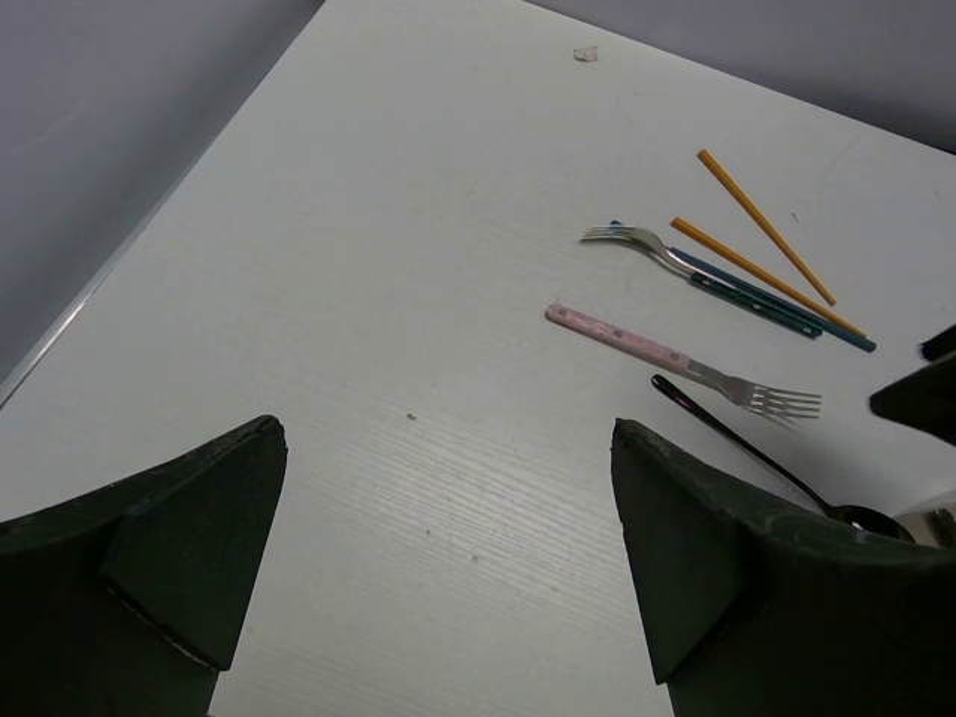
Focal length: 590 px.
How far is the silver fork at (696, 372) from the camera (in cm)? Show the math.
Physical span ≈ 21.4 cm
Opposite edges: (559, 325), (817, 415)
Span in pixels = √((817 - 559)² + (415 - 325)²) = 273 px
Depth = focal length × physical span / span in pixels = 590 × 21.4 / 273 = 46.2 cm
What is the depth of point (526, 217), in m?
0.50
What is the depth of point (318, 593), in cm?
35.8
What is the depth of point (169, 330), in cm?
42.0
